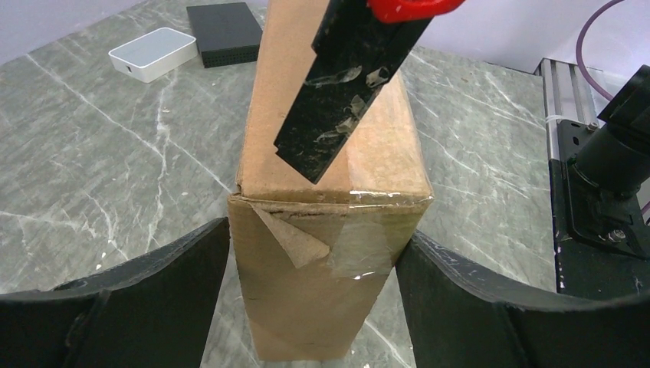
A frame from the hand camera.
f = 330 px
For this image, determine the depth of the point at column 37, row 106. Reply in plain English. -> The camera's distance to the point at column 37, row 106 comes out to 0.392 m.
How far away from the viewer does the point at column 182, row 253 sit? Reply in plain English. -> From the viewpoint of this photo, the point at column 182, row 253 is 0.099 m away.
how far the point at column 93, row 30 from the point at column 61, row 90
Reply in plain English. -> A straight line from the point at column 93, row 30 to the point at column 61, row 90 would be 0.169 m long.
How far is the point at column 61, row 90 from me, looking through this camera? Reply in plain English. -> The distance from the camera to the point at column 61, row 90 is 0.416 m.
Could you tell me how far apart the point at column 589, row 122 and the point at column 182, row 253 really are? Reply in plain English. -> In the real scene, the point at column 589, row 122 and the point at column 182, row 253 are separated by 0.544 m, point to point.
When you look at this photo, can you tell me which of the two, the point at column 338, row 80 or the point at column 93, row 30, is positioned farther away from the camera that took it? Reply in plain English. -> Of the two, the point at column 338, row 80 and the point at column 93, row 30, the farther is the point at column 93, row 30.
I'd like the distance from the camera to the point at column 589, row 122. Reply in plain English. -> The camera's distance to the point at column 589, row 122 comes out to 0.446 m.
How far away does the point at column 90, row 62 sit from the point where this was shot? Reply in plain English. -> The camera's distance to the point at column 90, row 62 comes out to 0.461 m.
